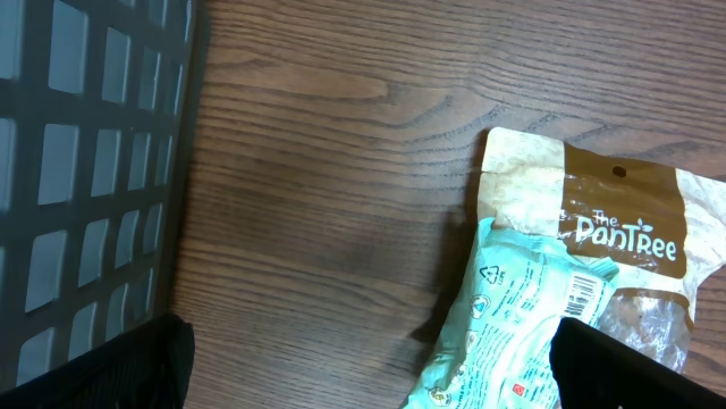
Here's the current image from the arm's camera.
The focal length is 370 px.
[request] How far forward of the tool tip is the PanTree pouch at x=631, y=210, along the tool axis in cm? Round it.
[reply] 10 cm
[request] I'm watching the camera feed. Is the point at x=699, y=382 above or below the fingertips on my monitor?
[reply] below
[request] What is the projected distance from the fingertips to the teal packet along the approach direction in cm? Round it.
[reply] 7 cm
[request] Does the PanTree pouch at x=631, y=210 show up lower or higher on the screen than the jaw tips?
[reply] higher
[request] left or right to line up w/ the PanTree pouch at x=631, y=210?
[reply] right
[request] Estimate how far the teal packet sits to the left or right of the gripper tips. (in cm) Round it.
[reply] right by 8 cm
